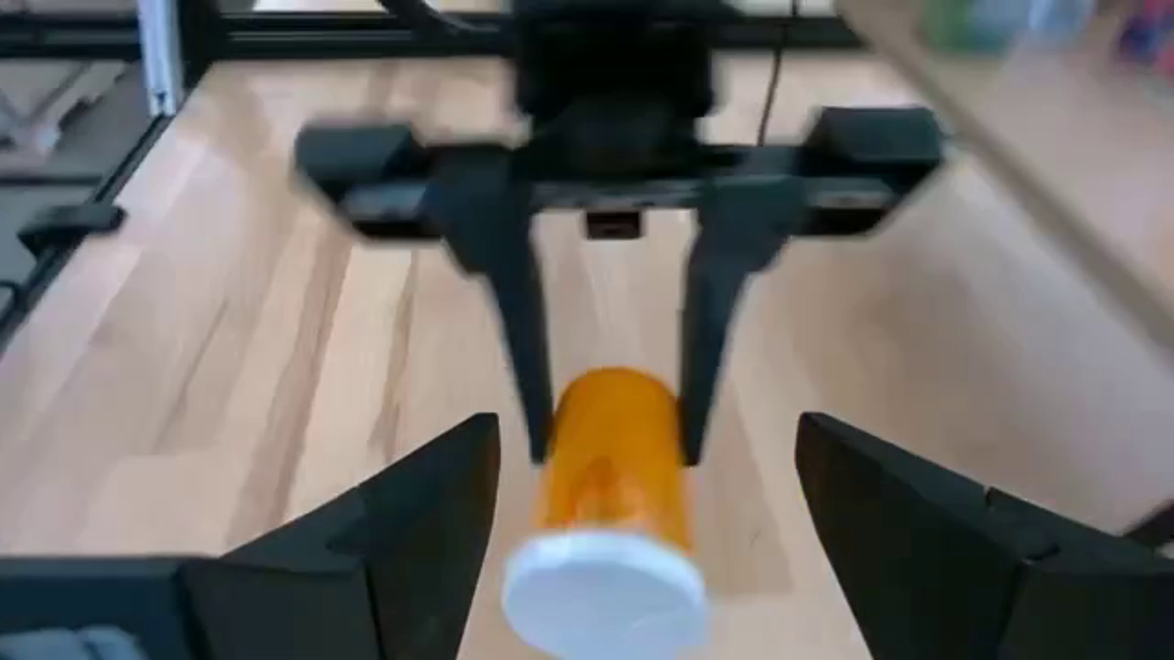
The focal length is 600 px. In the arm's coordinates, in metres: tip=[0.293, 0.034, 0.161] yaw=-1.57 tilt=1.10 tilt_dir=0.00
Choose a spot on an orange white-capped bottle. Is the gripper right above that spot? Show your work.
Orange white-capped bottle: at (606, 598)
Spot straight below the gripper: (636, 519)
Gap right in the image: about -0.007 m
Gap up in the image: about -0.014 m
Image right, in the arm's axes = (cos(yaw), sin(yaw)) = (cos(-1.57), sin(-1.57)) = (0.001, -1.000)
Image up, in the arm's axes = (-sin(yaw), cos(yaw)) = (1.000, 0.001)
Move = gap right * image right + gap up * image up = -0.007 * (0.001, -1.000) + (-0.014) * (1.000, 0.001) = (-0.014, 0.007) m
Target = tip + move = (0.293, 0.034) + (-0.014, 0.007) = (0.279, 0.041) m
Distance to move = sqrt((-0.014)^2 + 0.007^2) = 0.016 m
Lined up (within 0.02 m)? 0.016 < 0.02, so yes
